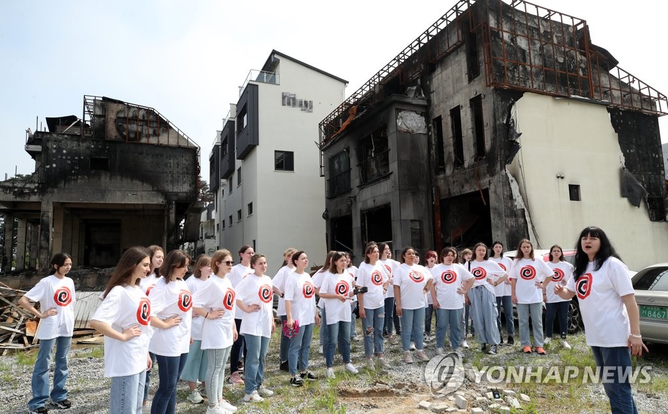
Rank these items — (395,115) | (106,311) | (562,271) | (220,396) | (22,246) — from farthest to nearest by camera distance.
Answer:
(22,246) > (395,115) > (562,271) > (220,396) > (106,311)

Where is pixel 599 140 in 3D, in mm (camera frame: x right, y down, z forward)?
(9466, -2375, 15086)

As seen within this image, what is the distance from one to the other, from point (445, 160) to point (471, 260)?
296 inches

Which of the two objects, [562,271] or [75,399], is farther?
[562,271]

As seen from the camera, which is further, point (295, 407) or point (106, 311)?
point (295, 407)

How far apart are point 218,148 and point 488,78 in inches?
1128

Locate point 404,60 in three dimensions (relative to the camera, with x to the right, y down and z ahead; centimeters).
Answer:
(297, -618, 1788)

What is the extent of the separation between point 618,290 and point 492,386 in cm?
265

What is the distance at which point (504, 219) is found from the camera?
12984 mm

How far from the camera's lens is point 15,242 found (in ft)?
106

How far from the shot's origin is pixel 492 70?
534 inches

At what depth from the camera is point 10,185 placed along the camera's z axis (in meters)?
19.5

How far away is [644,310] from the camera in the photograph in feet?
20.1

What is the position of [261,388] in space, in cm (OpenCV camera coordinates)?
(-99, 246, 573)

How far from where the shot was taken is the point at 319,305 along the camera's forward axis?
23.0 feet

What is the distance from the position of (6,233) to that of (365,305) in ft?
101

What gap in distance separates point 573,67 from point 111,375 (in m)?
17.1

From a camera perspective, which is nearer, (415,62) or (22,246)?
(415,62)

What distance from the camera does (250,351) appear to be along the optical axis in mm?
5289

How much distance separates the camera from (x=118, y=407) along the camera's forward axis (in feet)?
10.7

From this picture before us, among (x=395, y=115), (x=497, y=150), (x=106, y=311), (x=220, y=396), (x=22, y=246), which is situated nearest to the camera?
(x=106, y=311)

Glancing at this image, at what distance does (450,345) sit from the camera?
7.98m

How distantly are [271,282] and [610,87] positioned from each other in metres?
16.1
